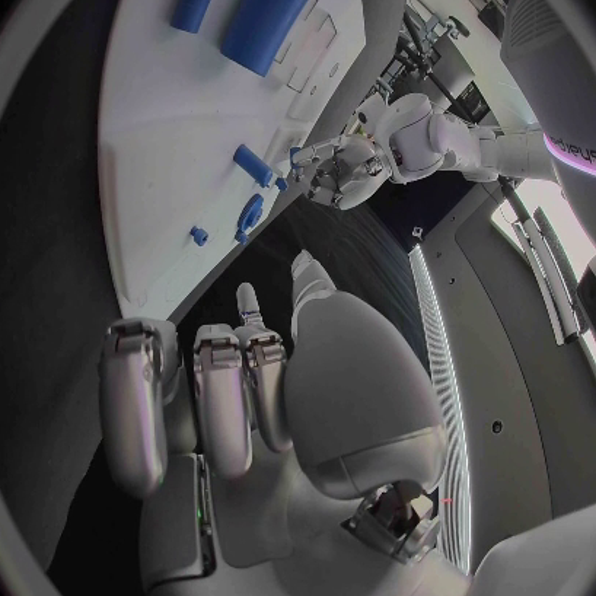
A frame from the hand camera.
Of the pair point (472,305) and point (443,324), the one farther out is point (443,324).
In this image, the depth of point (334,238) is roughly one hundred fifty centimetres.
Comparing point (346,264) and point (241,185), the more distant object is point (346,264).
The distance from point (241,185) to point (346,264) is one hundred thirty centimetres.
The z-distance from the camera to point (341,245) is one hundred fifty-three centimetres.
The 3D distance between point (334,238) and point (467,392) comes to one hundred forty-seven centimetres.
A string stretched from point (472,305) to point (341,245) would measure one hundred thirty-nine centimetres.
